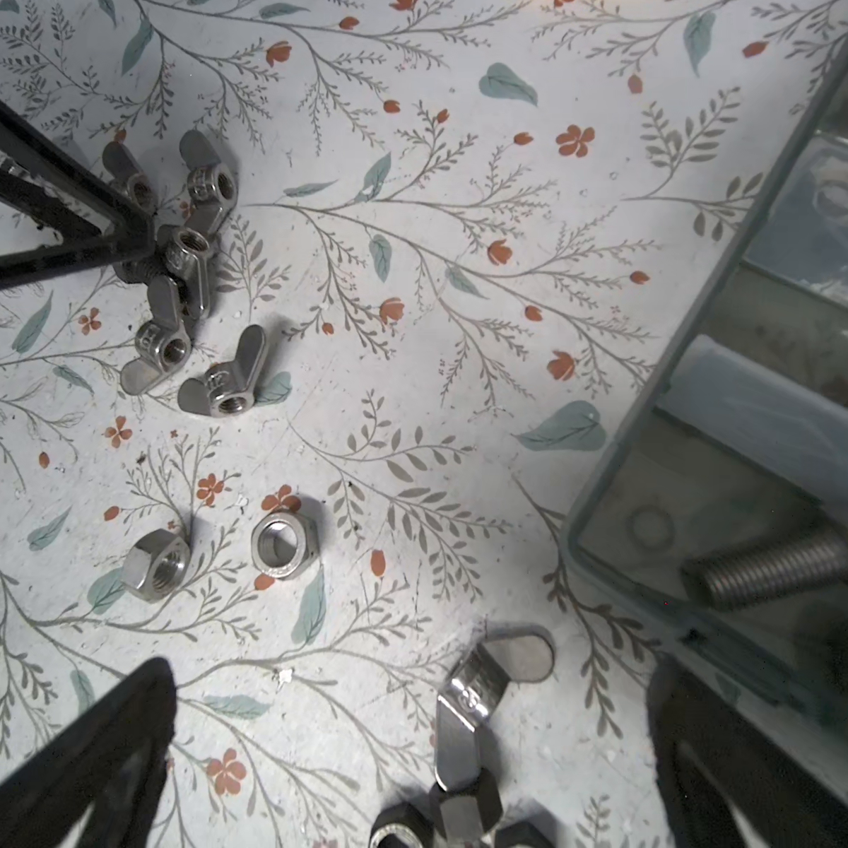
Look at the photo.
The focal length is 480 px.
forward distance from the fingertips along the tool axis to the containers at (786, 410):
5.3 centimetres.
the containers at (786, 410) offset from gripper (L/R):
Right 10.3 centimetres.
